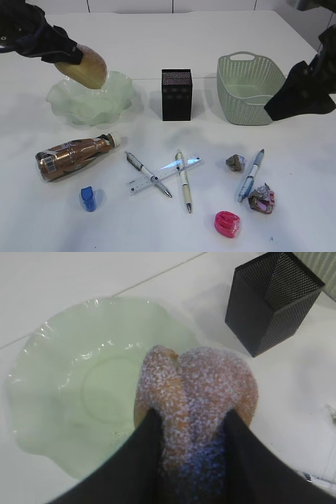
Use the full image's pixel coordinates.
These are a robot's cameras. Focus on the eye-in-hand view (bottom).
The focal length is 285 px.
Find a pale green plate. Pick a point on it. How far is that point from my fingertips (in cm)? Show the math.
Where the fingertips would meet: pixel (191, 430), depth ≈ 12.0 cm
Pale green plate: pixel (52, 400), depth ≈ 34.5 cm
Forward = object depth - fingertip depth = 34.5 - 12.0 = 22.5 cm
Right of the fingertips ≈ -16.2 cm
Down from the fingertips ≈ 2.2 cm
Straight-line distance = sqrt(forward^2 + right^2 + down^2) = sqrt(22.5^2 + (-16.2)^2 + 2.2^2) = 27.8 cm
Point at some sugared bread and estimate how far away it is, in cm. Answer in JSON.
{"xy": [195, 388], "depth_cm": 11.0}
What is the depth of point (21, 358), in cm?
32.8
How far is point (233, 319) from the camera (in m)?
0.387
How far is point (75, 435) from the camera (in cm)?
34.2
